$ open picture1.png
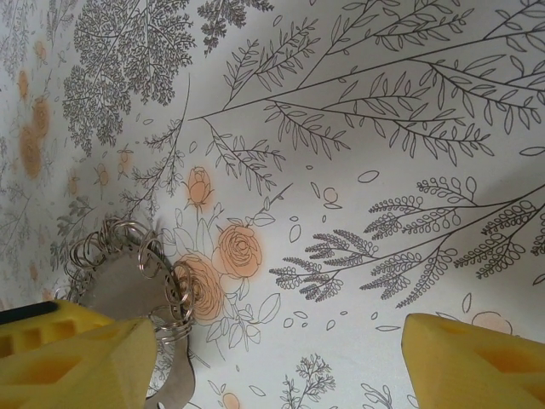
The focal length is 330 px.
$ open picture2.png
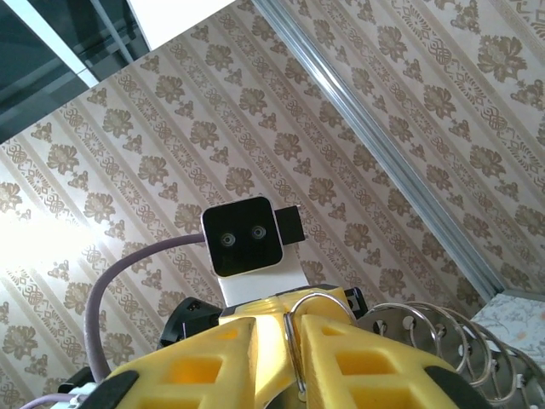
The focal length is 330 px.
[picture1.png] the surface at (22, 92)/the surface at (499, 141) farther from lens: The surface at (22, 92).
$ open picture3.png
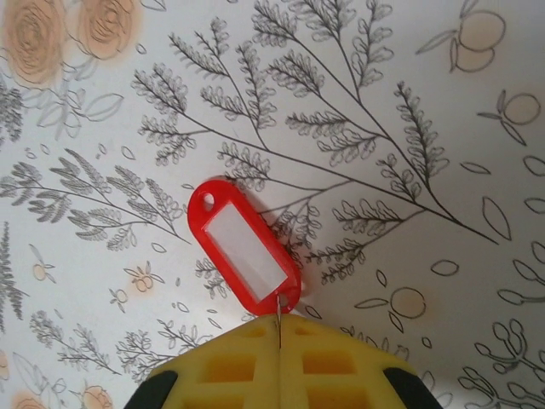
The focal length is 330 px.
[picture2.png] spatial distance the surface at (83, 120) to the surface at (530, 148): 861 millimetres.
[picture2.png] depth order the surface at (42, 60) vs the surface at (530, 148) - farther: The surface at (42, 60).
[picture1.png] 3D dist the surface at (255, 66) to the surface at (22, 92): 252 millimetres.
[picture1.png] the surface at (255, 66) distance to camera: 140 millimetres.
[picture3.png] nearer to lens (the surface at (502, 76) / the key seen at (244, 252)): The surface at (502, 76).
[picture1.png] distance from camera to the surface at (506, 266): 99 millimetres.
